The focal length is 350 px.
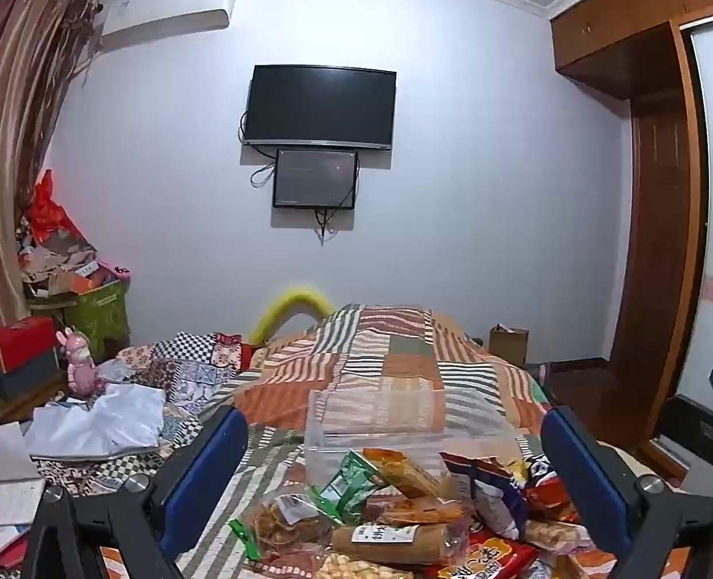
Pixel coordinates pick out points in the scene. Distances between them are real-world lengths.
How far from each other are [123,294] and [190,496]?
195.3 cm

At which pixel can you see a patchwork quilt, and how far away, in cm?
(384, 357), 74.2 cm

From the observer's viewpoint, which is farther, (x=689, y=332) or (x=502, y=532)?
(x=689, y=332)

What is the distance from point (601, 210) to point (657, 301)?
2.339ft

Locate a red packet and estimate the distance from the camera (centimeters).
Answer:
[478,569], 19.6 centimeters

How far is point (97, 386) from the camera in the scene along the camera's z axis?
83.1 centimetres

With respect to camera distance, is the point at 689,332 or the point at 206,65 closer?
the point at 689,332

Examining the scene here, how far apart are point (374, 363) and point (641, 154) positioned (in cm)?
236.2

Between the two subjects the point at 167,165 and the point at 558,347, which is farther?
the point at 558,347

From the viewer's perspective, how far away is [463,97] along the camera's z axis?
166.4 cm

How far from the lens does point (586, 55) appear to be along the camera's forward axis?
1353mm

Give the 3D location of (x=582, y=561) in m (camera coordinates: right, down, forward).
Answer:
(0.200, 0.251, 0.199)

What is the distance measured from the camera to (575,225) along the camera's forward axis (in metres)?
1.88

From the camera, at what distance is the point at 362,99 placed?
1.56 metres

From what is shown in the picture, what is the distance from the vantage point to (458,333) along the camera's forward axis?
3.396 ft

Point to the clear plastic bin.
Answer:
(389, 414)

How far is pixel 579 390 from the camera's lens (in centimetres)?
184.6

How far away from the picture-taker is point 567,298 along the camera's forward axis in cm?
197.7

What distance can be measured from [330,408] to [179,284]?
57.76 inches

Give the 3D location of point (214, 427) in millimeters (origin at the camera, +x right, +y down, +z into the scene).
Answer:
(-44, 41, 95)
